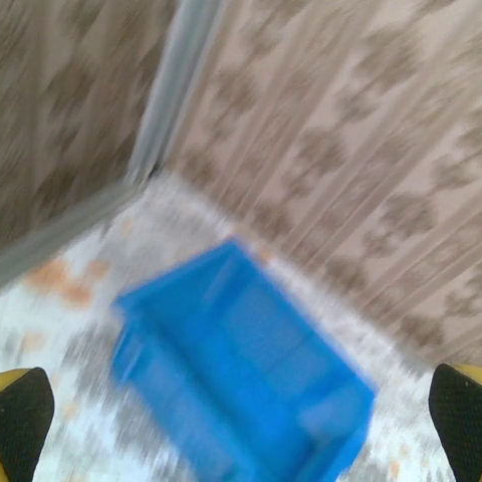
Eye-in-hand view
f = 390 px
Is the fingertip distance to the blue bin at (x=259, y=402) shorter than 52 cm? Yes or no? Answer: Yes.
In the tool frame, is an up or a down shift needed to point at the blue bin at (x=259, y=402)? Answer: Down.
